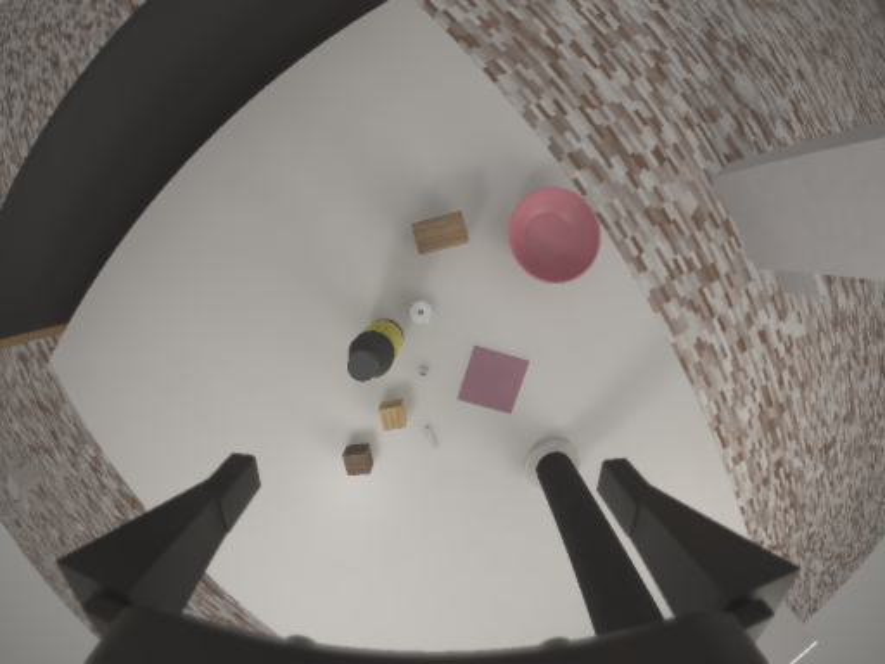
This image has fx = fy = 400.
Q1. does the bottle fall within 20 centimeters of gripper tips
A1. no

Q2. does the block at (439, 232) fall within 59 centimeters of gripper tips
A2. yes

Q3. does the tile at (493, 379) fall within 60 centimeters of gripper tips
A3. yes

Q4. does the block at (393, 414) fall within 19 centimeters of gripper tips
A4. no

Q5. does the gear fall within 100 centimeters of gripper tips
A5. yes

